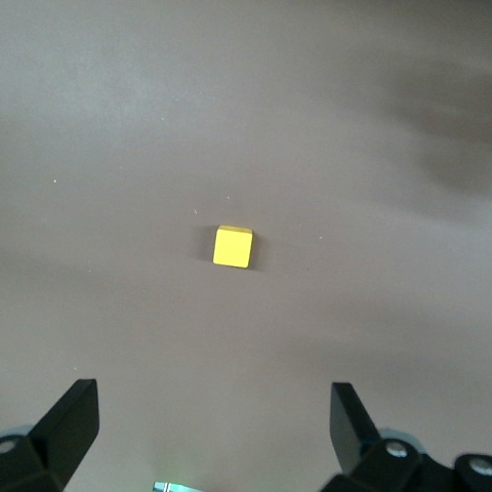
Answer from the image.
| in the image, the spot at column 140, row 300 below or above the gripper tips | above |
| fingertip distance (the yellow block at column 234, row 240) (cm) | 40 |
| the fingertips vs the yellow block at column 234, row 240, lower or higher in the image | lower |
